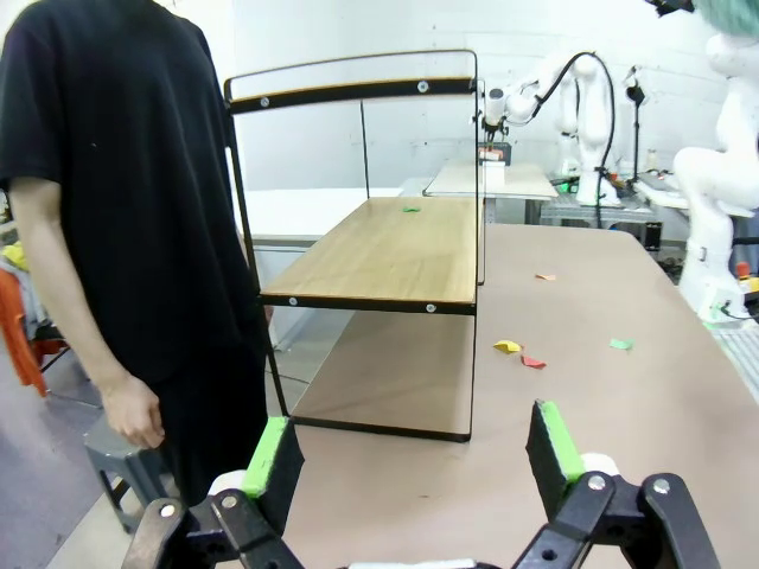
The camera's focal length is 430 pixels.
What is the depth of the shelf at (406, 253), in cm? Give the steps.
True size ≈ 19.2 cm
Edge pixels: (307, 249), (476, 257)
Size in the image = √((476 - 307)² + (257 - 249)²) = 169 px
Depth = focal length × true size / size in the image = 430 × 19.2 / 169 = 48.9 cm
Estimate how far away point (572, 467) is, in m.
0.101
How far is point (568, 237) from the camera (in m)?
0.982
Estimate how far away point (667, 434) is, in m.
0.388
